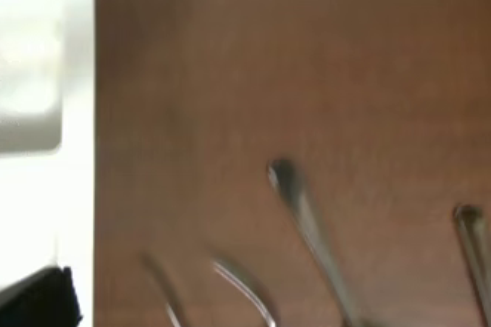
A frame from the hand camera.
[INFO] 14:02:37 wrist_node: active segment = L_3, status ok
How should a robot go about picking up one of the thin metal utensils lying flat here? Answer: Pinch it gently across its narrow handle, coming straight down so the fingertips get around it without pressing hard into the surface.
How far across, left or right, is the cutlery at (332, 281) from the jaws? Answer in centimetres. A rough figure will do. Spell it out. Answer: Right by two centimetres
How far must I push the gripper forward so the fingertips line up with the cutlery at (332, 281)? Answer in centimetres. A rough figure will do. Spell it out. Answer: Seventeen centimetres
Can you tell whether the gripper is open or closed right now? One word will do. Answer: Unclear
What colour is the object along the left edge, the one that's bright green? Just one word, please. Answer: White
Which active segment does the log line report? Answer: The log line reports the active segment as L_3.
